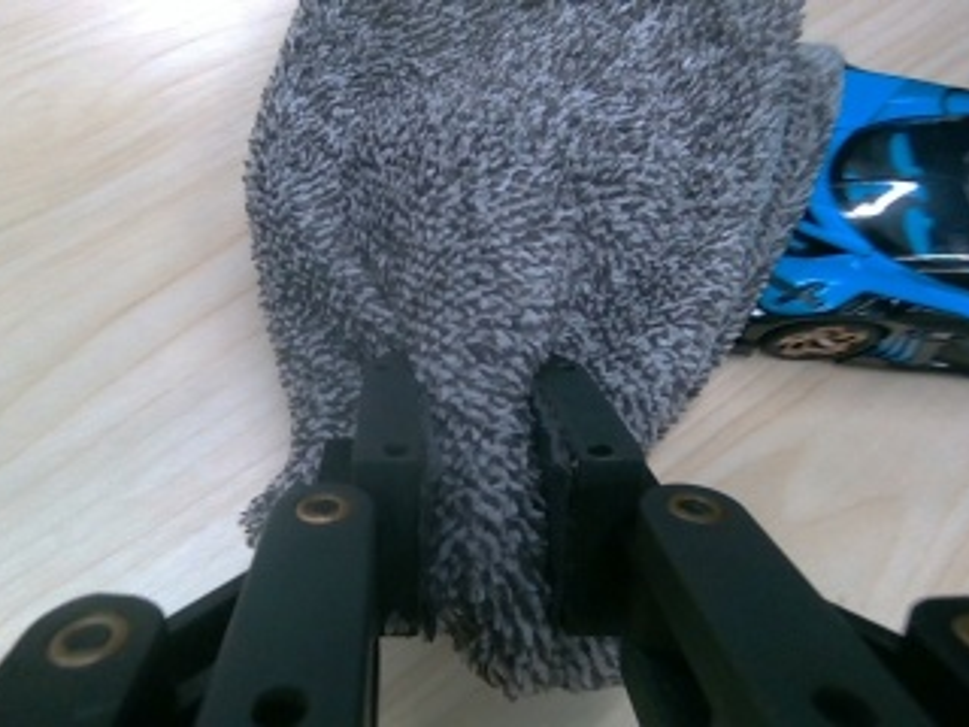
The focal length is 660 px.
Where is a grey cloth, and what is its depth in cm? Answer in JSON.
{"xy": [531, 162], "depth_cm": 12.0}
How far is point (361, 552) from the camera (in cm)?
6.4
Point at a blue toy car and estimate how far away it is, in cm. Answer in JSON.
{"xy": [906, 286], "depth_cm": 13.2}
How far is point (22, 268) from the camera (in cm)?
14.0
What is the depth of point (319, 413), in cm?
9.8
